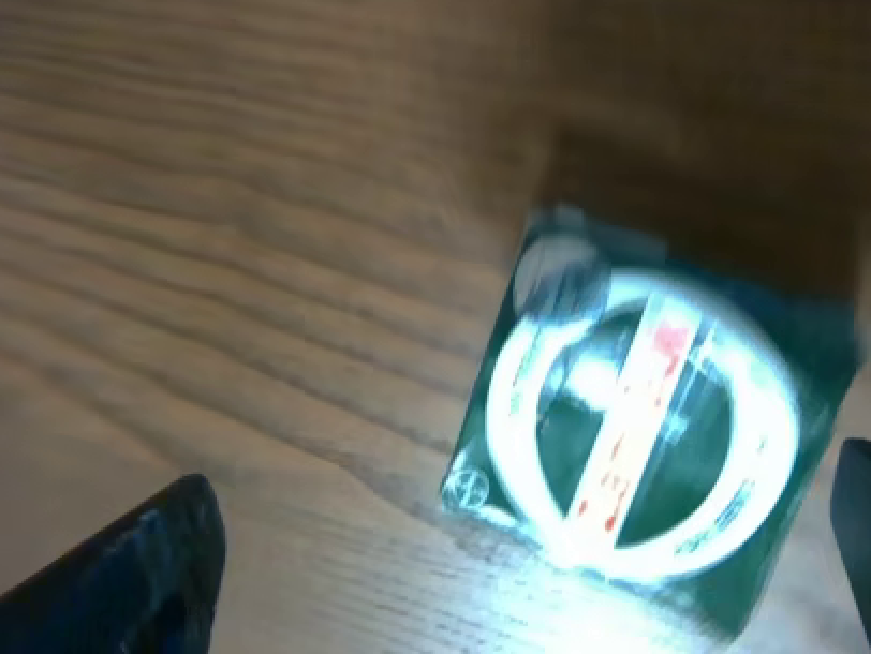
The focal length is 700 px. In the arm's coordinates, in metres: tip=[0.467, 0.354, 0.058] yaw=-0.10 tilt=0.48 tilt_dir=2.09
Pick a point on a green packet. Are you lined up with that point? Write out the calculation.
Green packet: at (666, 376)
Where the gripper would land: (558, 446)
Gap right in the image ~ 0.020 m
Gap up in the image ~ 0.014 m
Image right, in the arm's axes = (cos(yaw), sin(yaw)) = (cos(-0.10), sin(-0.10)) = (0.995, -0.100)
Image up, in the arm's axes = (-sin(yaw), cos(yaw)) = (0.100, 0.995)
Move = gap right * image right + gap up * image up = 0.020 * (0.995, -0.100) + 0.014 * (0.100, 0.995) = (0.021, 0.012) m
New position = tip + move = (0.467, 0.354) + (0.021, 0.012) = (0.488, 0.366) m
Length of the move = sqrt(0.021**2 + 0.012**2) = 0.024 m
Lined up (within 0.02 m)? 0.024 >= 0.02, so no
